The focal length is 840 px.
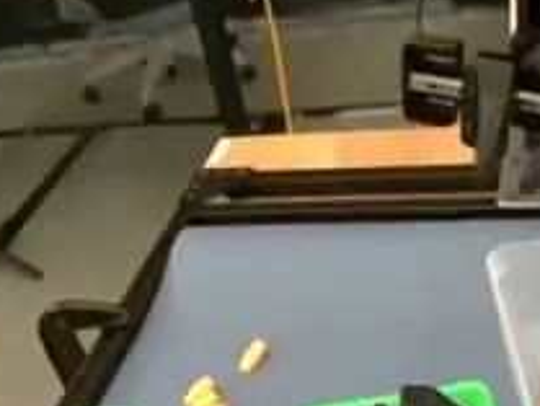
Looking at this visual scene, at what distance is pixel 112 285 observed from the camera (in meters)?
2.239

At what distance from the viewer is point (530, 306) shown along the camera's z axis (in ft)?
1.903

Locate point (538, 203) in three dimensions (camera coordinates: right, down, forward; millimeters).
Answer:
(221, 1, 683)

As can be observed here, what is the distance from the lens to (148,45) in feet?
11.558

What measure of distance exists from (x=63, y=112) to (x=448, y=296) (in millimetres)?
2845

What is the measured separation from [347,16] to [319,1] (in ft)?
0.822

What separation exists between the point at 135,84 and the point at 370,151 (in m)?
2.638

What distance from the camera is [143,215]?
2511 mm

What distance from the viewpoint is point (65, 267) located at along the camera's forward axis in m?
2.361

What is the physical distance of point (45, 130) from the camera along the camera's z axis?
318.1 cm

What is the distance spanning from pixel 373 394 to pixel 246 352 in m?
0.109

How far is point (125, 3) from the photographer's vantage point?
3071mm

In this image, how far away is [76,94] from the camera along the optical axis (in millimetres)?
3414

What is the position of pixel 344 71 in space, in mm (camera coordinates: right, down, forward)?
(276, -474, 3122)

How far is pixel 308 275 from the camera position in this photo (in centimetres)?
68.8

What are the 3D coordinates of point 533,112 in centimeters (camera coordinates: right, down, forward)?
(15.5, -5.2, 49.5)
